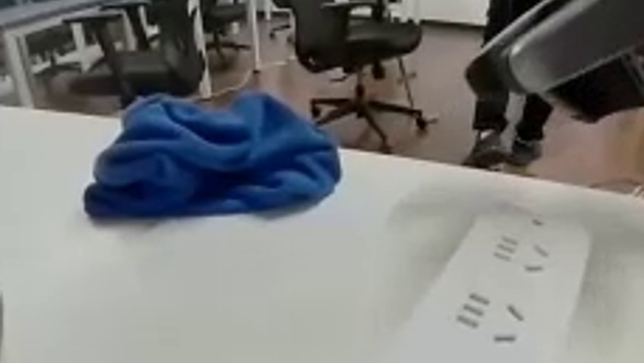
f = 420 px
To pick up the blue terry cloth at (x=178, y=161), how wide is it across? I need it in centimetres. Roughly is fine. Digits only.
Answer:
7
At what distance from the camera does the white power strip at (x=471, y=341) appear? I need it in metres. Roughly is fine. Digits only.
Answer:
0.18
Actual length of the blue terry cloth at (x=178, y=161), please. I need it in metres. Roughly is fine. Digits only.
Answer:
0.15
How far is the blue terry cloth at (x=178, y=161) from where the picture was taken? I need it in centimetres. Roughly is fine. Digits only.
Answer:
24
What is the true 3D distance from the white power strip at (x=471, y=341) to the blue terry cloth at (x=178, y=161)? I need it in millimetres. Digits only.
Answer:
188
